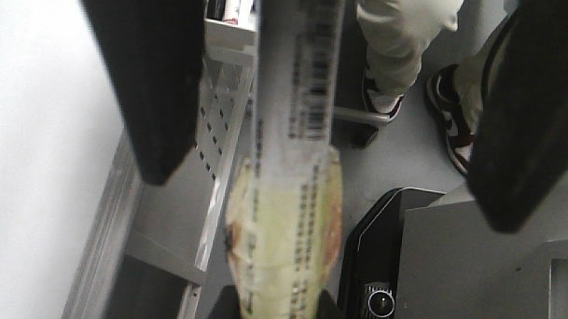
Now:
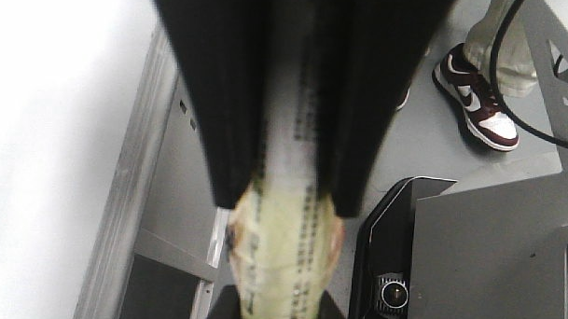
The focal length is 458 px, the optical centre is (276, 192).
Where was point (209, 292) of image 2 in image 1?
[196, 295]
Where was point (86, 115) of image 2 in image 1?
[82, 115]
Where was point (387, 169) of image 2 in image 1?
[377, 179]
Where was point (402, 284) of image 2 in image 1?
[388, 293]
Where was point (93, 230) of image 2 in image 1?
[85, 230]
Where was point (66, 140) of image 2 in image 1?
[62, 139]
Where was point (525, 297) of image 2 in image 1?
[509, 309]
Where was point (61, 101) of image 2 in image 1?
[58, 100]
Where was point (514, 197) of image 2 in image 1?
hidden
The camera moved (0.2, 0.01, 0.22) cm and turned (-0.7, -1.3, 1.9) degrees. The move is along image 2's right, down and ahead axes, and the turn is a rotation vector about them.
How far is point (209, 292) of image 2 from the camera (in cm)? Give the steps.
Same point in image 1: (196, 295)
Lens distortion: small
Corrected for the turn = (196, 295) rotated by (0.7, 1.3, -1.9) degrees = (210, 291)
Disparity in x = 210 - 209 = 1 px, too small to triangulate
Estimated depth: about 63.5 cm
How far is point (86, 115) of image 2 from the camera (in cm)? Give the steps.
Same point in image 1: (82, 115)
Lens distortion: small
Corrected for the turn = (82, 115) rotated by (0.7, 1.3, -1.9) degrees = (91, 116)
Disparity in x = 91 - 86 = 5 px, too small to triangulate
Estimated depth: about 23.0 cm
